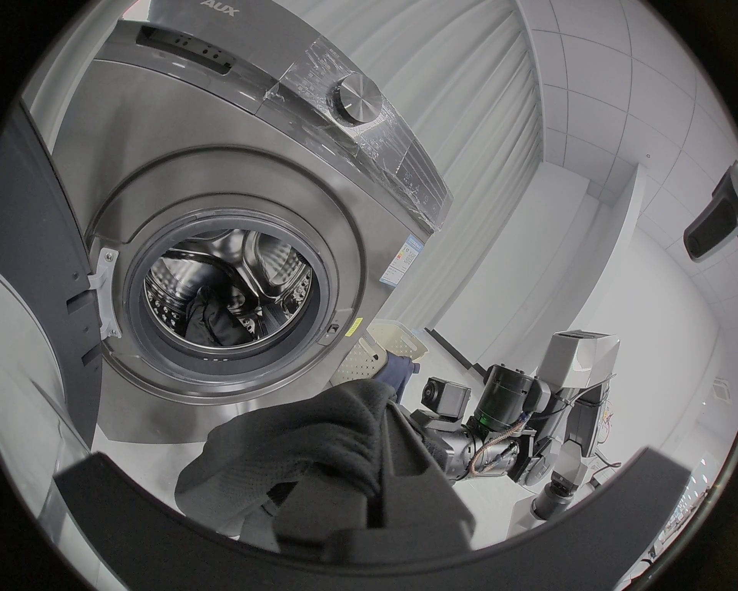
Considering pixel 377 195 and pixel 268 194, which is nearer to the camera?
pixel 268 194

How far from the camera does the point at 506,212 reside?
1914 mm

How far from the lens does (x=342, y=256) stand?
0.321m

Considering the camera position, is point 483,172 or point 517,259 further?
point 517,259

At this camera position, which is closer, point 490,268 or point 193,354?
point 193,354

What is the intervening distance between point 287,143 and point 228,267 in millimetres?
425

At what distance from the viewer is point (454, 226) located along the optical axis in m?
1.440

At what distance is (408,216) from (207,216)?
0.297m

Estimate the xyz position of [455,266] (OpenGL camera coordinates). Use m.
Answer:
(0.857, 0.279, -1.883)

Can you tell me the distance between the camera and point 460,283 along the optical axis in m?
2.242

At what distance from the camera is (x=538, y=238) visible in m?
1.863

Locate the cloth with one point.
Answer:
(292, 445)

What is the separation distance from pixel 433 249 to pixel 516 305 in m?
1.423

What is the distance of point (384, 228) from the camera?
12.62 inches

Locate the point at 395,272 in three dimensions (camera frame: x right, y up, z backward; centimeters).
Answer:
(5.5, 4.6, -41.2)

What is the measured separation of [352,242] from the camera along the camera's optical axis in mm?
313

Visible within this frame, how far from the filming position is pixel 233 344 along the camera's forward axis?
432 millimetres

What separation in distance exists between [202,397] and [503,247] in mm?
2765
